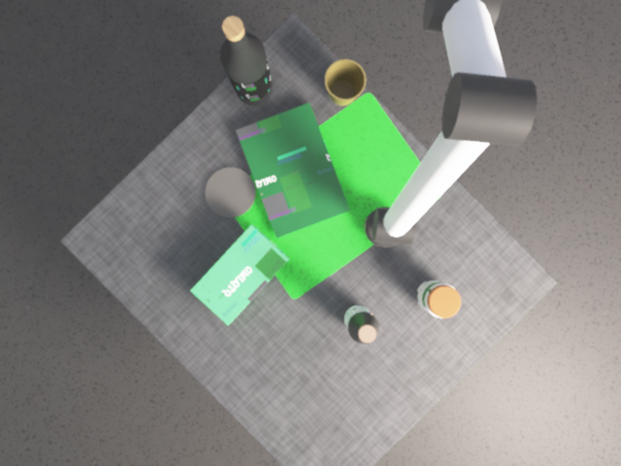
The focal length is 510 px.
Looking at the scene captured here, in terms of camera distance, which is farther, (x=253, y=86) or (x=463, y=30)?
(x=253, y=86)

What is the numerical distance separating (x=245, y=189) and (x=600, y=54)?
1.350m

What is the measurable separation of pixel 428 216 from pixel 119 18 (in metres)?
1.249

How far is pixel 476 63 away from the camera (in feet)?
1.548

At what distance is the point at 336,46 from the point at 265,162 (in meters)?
0.814

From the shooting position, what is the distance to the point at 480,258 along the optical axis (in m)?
1.035

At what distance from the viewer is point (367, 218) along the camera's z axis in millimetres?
1006

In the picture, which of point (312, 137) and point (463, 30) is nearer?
point (463, 30)

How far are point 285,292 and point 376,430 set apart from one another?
1.106 feet

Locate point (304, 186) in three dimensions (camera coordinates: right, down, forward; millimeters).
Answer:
(-13, -92, 1012)

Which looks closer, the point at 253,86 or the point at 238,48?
the point at 238,48

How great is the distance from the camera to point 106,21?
1.647 metres

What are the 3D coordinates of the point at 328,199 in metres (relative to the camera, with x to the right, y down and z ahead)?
(0.036, -0.067, 1.012)

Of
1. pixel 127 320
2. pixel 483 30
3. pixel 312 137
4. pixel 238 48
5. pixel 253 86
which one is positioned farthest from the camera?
pixel 127 320

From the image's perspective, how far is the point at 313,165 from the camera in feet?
3.321

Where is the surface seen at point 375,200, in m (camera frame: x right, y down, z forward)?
(0.132, -0.066, 1.033)

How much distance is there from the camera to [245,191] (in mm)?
1027

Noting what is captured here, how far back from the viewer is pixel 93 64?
5.399ft

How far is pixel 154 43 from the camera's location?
1.648m

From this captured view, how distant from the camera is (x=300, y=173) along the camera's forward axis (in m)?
1.012

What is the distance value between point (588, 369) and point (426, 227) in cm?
102.2

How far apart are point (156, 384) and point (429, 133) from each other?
1208 millimetres

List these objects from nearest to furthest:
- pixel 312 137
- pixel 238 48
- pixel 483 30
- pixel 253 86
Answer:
pixel 483 30, pixel 238 48, pixel 253 86, pixel 312 137
